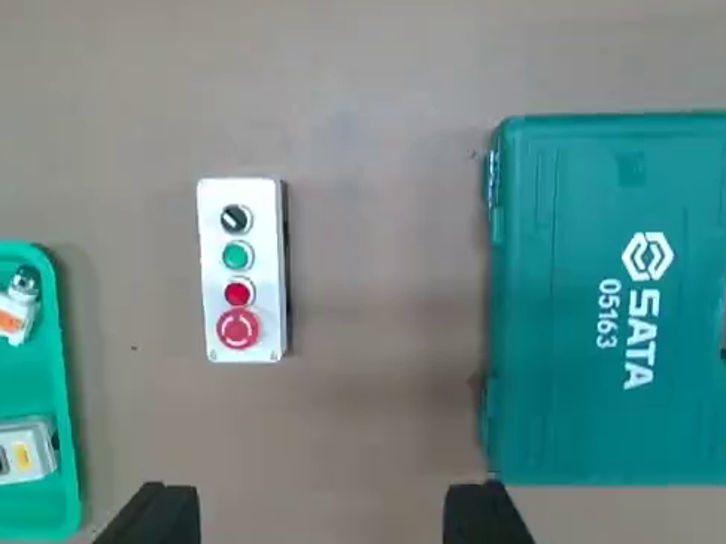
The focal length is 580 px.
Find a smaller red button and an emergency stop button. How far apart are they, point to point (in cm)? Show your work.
Smaller red button: pixel (236, 291), depth ≈ 52.1 cm
Emergency stop button: pixel (240, 328), depth ≈ 52.1 cm
Difference in the image plane ≈ 3.4 cm
Depth difference = 52.1 − 52.1 = 0.0 cm
Distance = √(difference in the image plane² + depth difference²) = √(3.4² + 0.0²) = 3.4 cm
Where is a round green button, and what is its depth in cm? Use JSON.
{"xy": [236, 254], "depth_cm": 51.5}
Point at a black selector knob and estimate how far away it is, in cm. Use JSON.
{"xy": [236, 219], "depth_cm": 50.8}
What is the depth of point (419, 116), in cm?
55.7
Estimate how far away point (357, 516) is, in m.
0.646
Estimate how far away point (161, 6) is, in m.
0.548
